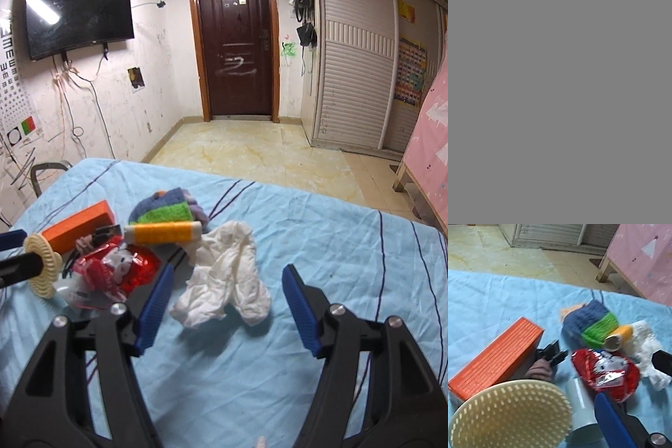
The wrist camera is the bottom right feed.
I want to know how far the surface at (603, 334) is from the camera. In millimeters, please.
Roughly 204 mm
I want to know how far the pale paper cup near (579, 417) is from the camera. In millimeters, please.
Roughly 139 mm
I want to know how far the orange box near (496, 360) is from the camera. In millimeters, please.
Roughly 148 mm
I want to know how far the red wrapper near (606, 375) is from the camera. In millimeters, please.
Roughly 163 mm
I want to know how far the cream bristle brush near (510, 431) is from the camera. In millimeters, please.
Roughly 116 mm
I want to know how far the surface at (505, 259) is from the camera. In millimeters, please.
Roughly 1744 mm
